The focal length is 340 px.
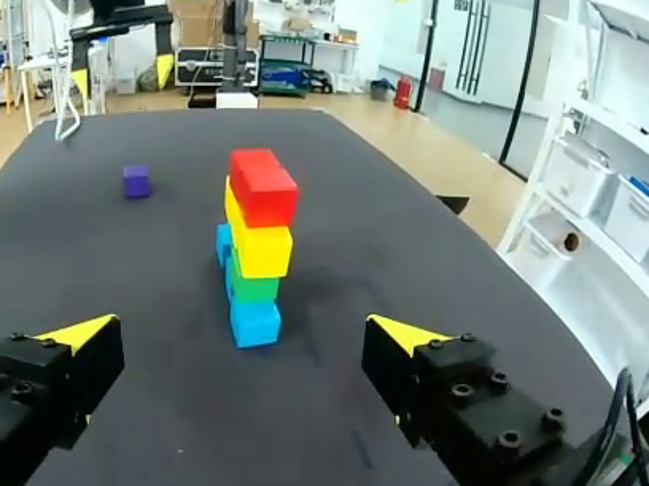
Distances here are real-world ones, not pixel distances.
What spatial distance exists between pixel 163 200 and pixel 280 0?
451.2 centimetres

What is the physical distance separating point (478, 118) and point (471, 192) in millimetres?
1581

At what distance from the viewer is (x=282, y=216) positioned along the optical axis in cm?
21.5

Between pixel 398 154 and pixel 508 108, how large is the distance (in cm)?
156.4

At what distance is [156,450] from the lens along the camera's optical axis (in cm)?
15.9

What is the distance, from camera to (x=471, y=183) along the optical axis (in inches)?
107.53

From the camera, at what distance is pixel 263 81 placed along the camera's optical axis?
372.5 centimetres

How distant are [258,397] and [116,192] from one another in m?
0.31

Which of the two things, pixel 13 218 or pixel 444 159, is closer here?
pixel 13 218

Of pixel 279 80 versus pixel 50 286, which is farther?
pixel 279 80

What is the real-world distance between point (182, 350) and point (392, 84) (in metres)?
5.24

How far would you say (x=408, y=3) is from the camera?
152.76 inches

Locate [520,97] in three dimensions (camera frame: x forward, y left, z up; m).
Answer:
(2.893, -2.175, 1.413)

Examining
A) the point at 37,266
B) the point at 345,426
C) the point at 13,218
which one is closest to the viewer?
the point at 345,426

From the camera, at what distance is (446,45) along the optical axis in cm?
363.1

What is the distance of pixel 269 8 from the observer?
360.0 cm

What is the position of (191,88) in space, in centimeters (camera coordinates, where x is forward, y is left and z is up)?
(333.3, 147.5, 177.5)

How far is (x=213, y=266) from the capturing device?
0.30 meters

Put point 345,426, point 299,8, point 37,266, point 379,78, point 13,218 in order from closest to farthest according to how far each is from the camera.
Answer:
point 345,426 < point 37,266 < point 13,218 < point 299,8 < point 379,78

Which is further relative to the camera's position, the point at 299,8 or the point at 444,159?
the point at 299,8

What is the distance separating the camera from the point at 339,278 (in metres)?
0.32

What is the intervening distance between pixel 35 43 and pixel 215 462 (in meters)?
4.67

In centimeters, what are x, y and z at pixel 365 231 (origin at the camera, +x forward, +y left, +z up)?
(39.6, -4.8, 1.3)
